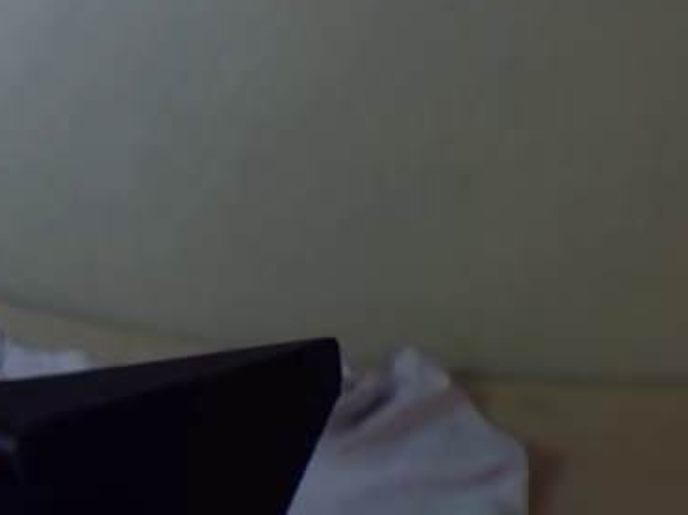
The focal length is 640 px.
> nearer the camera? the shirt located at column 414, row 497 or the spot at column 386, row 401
The shirt located at column 414, row 497
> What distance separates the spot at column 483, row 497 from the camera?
37.6 cm
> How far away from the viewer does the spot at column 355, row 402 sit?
49.5 cm
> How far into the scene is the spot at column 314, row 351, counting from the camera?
10.5 cm
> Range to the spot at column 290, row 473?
9.7 cm
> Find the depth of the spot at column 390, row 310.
62.0 cm
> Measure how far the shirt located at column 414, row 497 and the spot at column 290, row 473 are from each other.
31.8 cm
